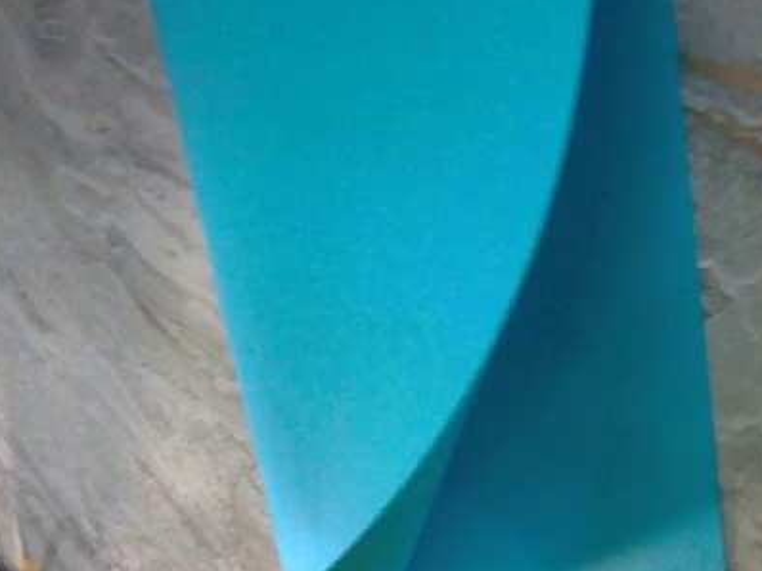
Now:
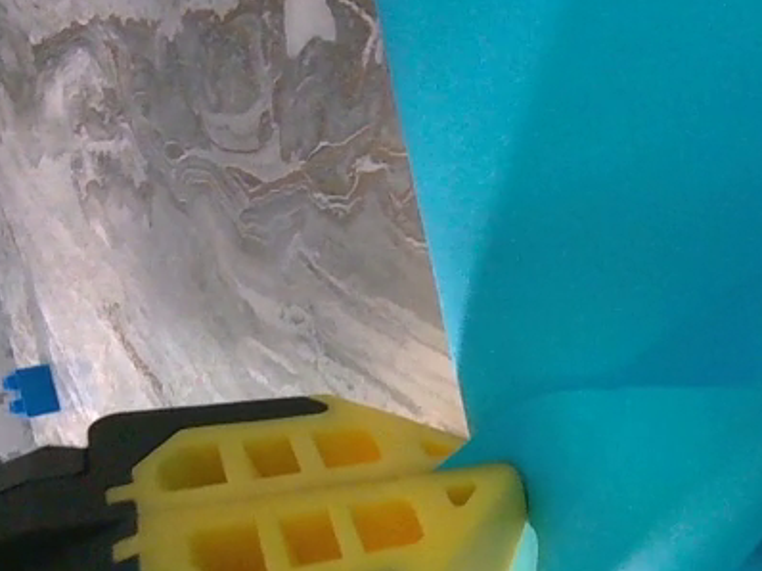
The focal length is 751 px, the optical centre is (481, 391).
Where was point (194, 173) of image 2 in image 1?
out of view
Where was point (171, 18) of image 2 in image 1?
out of view
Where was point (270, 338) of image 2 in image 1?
[81, 159]
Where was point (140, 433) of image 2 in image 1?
moved
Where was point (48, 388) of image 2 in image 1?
out of view
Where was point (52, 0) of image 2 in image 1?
out of view
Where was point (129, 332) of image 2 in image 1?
out of view
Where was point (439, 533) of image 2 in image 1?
moved
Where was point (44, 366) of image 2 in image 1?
out of view
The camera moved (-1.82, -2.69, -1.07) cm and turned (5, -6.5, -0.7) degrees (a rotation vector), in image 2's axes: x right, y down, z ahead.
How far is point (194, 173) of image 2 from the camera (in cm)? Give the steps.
Match in image 1: out of view, so can't triangulate
Depth by eye ~ 22.3 cm
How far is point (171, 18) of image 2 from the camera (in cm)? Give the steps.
Match in image 1: out of view, so can't triangulate
Depth by eye ~ 21.2 cm
